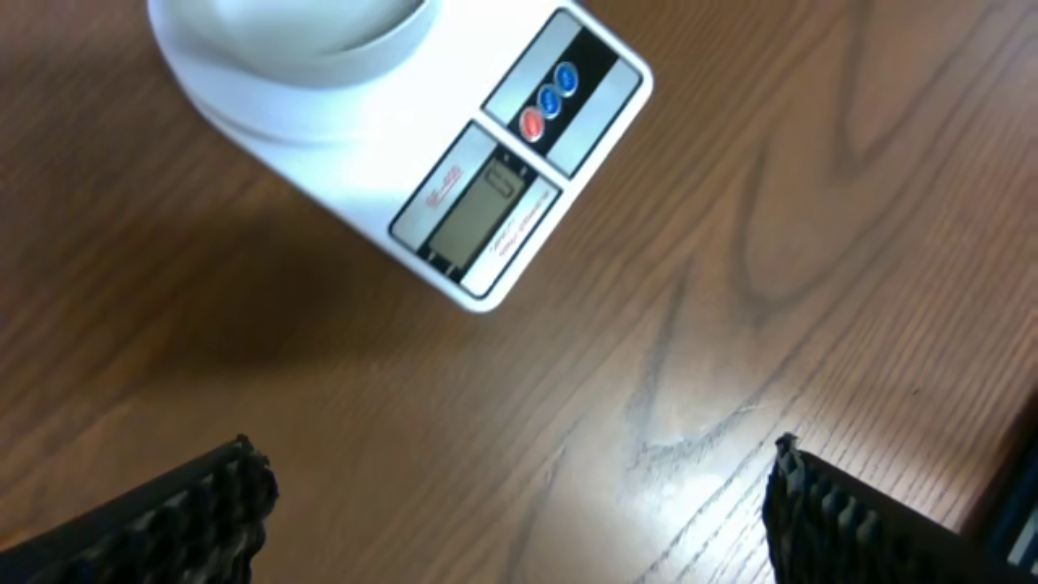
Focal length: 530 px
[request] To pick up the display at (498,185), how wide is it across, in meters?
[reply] about 0.020m
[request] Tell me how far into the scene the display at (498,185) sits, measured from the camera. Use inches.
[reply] about 9.8in
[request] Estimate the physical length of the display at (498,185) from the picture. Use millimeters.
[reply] about 52mm
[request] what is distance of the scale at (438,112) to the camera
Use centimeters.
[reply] about 24.6cm
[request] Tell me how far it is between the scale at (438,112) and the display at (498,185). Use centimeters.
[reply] about 4.4cm
